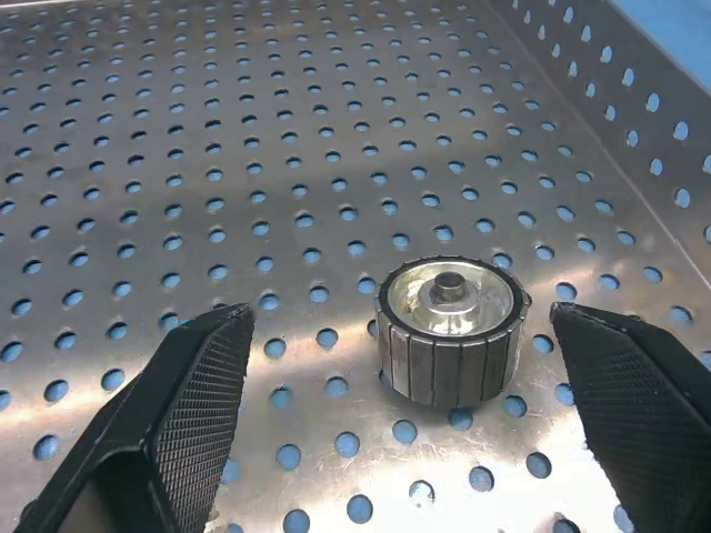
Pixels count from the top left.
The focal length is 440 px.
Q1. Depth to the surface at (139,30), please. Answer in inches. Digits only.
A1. 11.0

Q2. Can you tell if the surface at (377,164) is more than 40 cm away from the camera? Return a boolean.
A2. false

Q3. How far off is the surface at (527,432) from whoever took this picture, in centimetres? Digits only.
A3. 14.1

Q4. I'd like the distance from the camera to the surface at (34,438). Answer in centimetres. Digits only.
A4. 14.3

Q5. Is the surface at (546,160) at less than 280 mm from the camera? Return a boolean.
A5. true

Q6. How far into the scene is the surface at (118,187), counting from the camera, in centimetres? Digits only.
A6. 20.5

